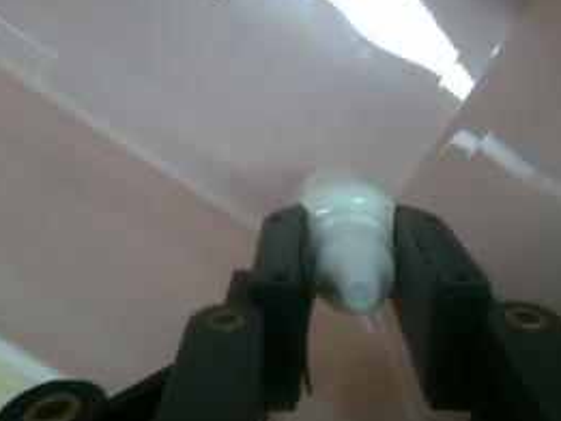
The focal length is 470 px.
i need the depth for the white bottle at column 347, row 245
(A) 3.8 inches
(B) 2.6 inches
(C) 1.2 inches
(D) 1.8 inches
(A) 3.8 inches
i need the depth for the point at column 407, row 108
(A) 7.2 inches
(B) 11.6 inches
(A) 7.2 inches
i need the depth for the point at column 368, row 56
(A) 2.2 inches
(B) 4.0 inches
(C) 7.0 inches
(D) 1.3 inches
(C) 7.0 inches
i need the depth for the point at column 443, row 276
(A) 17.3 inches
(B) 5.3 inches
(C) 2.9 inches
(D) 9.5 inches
(C) 2.9 inches
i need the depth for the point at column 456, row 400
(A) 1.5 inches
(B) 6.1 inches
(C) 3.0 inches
(C) 3.0 inches
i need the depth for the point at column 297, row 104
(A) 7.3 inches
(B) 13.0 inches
(A) 7.3 inches
